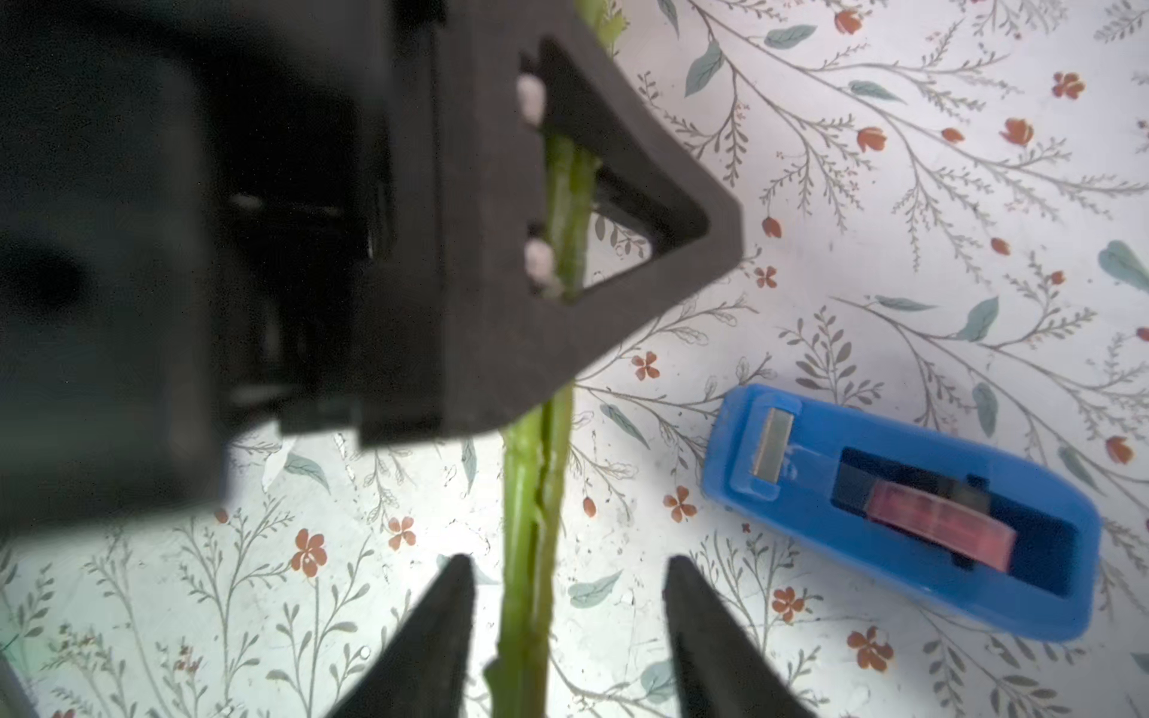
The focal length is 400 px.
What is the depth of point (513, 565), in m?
0.085
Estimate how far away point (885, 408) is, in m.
0.190
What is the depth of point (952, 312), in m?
0.197
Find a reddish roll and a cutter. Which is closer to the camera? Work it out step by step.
Reddish roll: at (932, 523), depth ≈ 13.1 cm
Cutter: at (771, 443), depth ≈ 15.2 cm
Depths: 13.1 < 15.2
Closer to the camera: reddish roll
